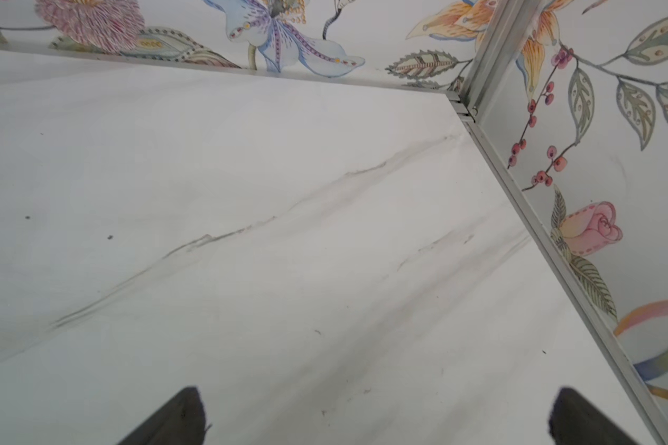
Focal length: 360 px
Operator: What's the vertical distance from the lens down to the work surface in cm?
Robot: roughly 22 centimetres
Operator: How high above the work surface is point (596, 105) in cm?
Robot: roughly 9 centimetres
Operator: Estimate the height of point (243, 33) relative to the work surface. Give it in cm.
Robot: roughly 2 centimetres
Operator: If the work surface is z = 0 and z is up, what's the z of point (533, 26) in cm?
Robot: roughly 10 centimetres
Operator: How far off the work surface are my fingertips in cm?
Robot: roughly 12 centimetres
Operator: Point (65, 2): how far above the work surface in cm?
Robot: roughly 3 centimetres
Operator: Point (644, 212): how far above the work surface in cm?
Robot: roughly 5 centimetres
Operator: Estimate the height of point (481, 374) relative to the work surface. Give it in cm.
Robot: roughly 0 centimetres
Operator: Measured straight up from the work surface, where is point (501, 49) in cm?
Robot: roughly 6 centimetres
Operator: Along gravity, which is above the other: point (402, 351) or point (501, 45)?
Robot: point (501, 45)
